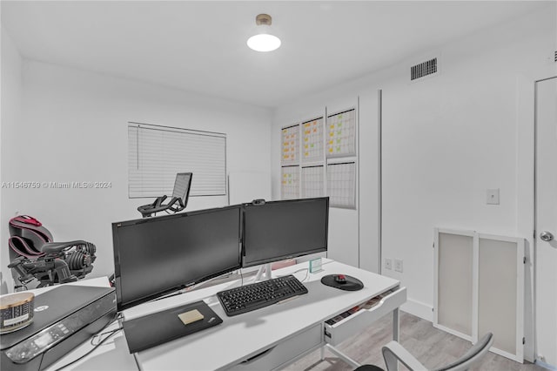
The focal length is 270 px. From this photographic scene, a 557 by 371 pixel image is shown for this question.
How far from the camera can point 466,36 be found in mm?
2457

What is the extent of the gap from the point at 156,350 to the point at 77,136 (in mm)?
3095

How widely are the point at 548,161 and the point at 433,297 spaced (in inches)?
58.7

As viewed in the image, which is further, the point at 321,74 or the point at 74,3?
the point at 321,74

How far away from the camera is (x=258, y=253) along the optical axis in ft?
5.12

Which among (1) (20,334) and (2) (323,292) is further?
(2) (323,292)

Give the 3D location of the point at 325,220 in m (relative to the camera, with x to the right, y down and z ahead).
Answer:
(0.31, 0.23, 1.79)

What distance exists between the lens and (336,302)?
140 cm

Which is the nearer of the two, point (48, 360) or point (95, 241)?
point (48, 360)

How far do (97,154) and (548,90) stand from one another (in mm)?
4394

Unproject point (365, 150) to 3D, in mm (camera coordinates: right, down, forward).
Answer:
(1067, -430, 3309)

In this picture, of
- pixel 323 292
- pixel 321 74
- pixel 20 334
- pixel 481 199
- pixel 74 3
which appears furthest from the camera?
pixel 321 74

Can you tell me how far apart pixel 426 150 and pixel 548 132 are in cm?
89

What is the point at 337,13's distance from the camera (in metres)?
2.12

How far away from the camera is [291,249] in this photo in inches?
65.9

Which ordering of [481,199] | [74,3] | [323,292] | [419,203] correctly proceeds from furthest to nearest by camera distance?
[419,203] → [481,199] → [74,3] → [323,292]

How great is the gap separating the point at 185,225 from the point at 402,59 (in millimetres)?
2862

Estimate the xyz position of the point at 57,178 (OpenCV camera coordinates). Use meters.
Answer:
(-2.49, -0.07, 3.05)

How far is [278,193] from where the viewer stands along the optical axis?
4.74 metres

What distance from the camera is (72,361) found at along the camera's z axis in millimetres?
973

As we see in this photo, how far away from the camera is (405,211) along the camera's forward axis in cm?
294

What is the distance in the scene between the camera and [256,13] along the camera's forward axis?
2.10 metres

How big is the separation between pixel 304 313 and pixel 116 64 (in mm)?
3235
